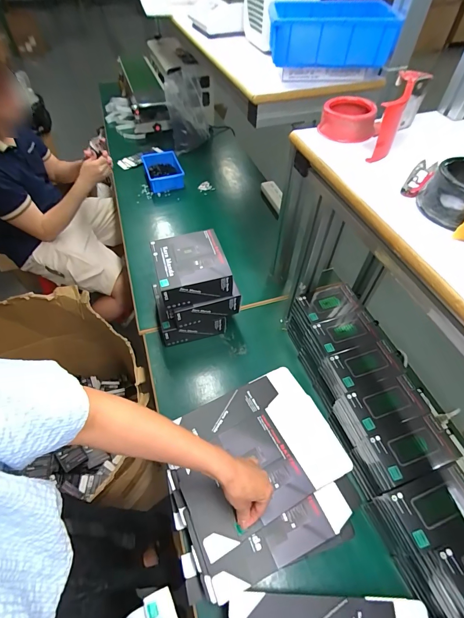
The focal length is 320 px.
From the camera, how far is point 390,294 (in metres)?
1.125

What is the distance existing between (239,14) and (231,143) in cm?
66.5

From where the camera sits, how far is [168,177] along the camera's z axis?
3.764ft

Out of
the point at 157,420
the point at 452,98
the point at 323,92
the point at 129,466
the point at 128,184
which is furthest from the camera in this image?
the point at 128,184

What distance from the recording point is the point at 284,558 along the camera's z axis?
0.507 m

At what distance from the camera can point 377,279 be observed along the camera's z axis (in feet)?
2.544

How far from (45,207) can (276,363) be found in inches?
36.93

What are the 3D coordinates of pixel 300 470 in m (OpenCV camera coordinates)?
(0.121, 0.289, 0.588)

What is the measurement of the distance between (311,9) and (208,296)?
0.545m

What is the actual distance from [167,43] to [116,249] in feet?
3.006

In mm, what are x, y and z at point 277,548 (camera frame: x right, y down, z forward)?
(70, 371, 515)

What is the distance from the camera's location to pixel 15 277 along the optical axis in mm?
1660

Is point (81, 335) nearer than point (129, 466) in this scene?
No

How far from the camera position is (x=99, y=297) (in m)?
1.256

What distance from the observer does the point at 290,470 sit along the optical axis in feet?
1.923

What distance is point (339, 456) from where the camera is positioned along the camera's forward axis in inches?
24.26

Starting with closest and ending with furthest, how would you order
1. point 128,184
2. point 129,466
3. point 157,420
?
point 157,420
point 129,466
point 128,184

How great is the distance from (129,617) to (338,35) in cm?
89.5

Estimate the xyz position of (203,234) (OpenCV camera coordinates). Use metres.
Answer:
(-0.067, -0.173, 0.732)

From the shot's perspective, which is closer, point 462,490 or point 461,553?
point 461,553

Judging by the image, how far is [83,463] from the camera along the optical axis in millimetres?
1073

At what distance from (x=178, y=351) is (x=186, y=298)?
0.166 m

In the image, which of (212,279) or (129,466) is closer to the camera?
(212,279)
